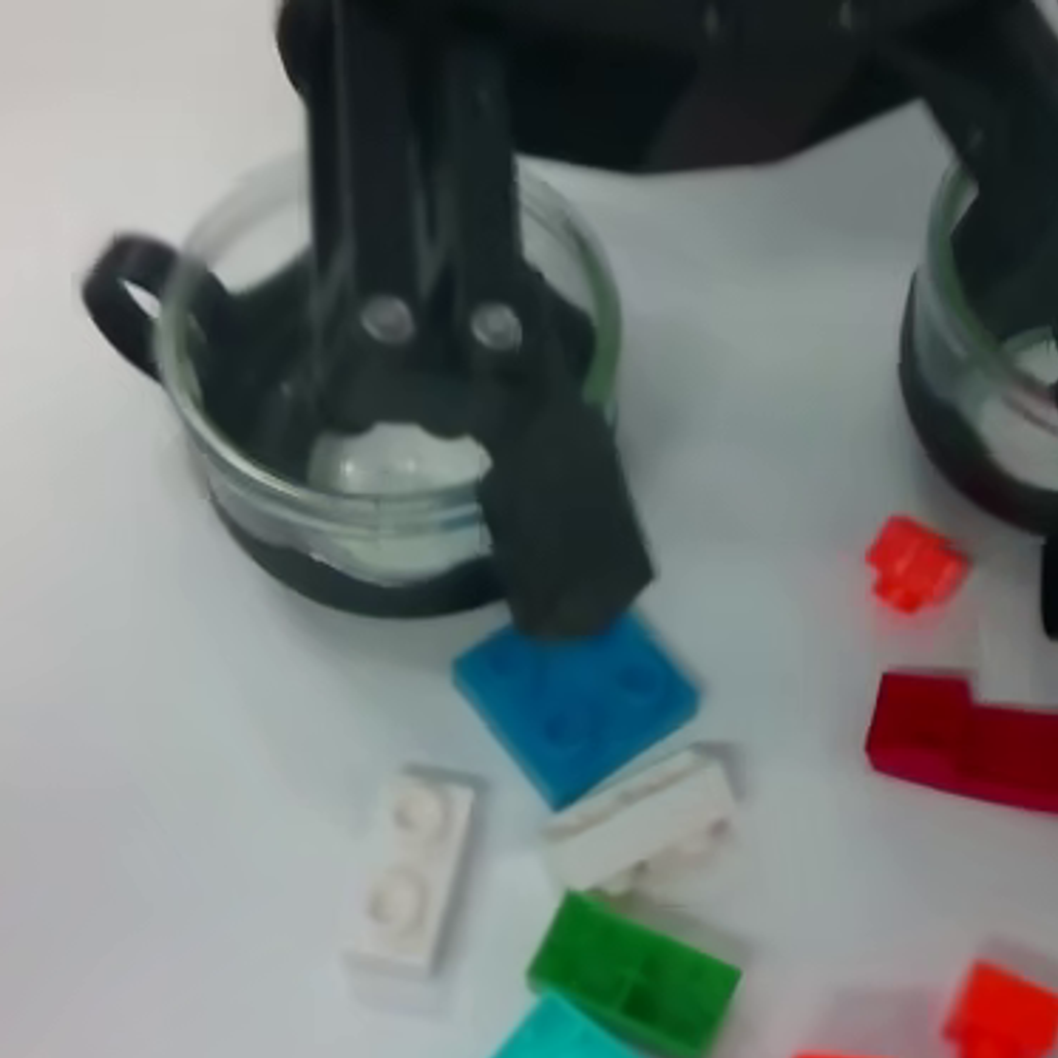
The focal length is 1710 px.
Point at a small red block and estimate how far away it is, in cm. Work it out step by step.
Position in the image: (1005, 1022)
Endpoints: (953, 1005), (1051, 1049)
Size in the image = √((1051 - 953)² + (1049 - 1005)²) = 107 px
True size ≈ 1.6 cm
Distance = focal length × true size / size in the image = 1710 × 1.6 / 107 = 25.6 cm
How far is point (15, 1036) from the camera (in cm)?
27.7
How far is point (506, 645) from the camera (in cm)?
29.9
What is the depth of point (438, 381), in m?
0.19
